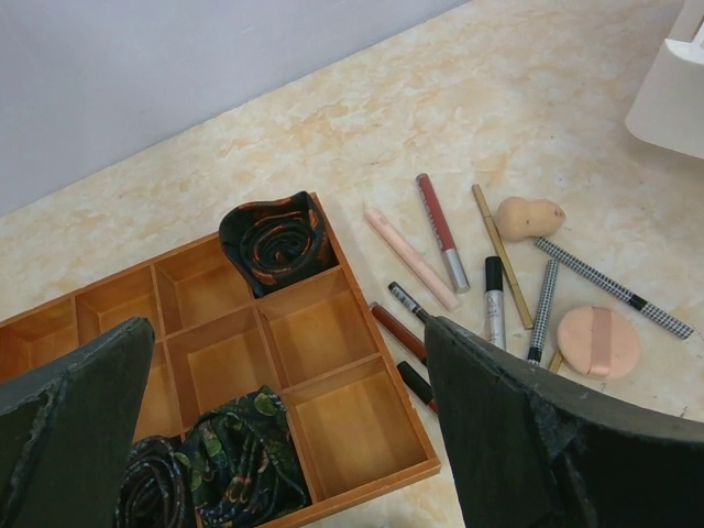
In the frame, are the jaws right or left of the small round compact?
Options: right | left
left
Does the distance from the fingertips to the wooden compartment organizer at (293, 341), in a straight line, come to more than 0.6 m?
Options: Yes | No
No
Is the teal patterned cloth at (238, 455) to the right of the small round compact or to the left of it, in the image?
Options: right | left
left
Quick check: if the gripper pushes 0.06 m straight ahead, do the fingertips go beyond the small round compact?
Options: Yes | No
No
